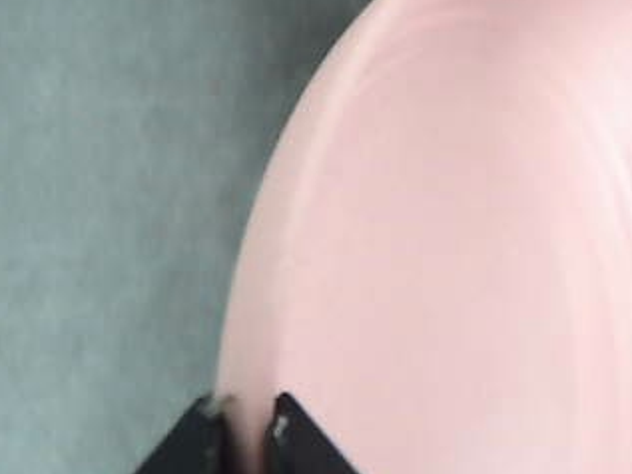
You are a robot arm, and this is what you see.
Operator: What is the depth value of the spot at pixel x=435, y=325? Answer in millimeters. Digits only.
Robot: 164
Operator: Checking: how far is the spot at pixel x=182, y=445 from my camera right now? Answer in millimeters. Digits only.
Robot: 106
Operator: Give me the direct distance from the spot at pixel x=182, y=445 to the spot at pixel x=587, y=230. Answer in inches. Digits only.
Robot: 5.1
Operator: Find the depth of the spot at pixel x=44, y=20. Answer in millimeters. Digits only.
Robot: 352
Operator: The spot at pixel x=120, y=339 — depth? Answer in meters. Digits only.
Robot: 0.343
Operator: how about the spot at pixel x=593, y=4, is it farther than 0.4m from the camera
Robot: no
